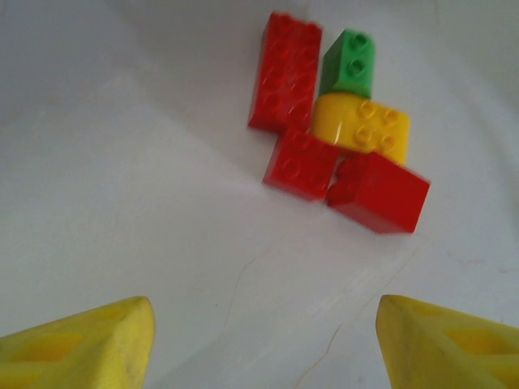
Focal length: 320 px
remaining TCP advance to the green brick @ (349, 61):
12 centimetres.
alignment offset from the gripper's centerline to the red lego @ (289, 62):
Right 1 centimetre, up 6 centimetres.
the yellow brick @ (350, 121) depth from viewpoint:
18 centimetres.
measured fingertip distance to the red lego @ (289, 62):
13 centimetres.
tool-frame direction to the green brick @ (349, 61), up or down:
Up.
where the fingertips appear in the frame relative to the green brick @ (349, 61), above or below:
Below.
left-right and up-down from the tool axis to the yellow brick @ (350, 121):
Right 5 centimetres, up 3 centimetres.
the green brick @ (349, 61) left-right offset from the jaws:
Right 5 centimetres.
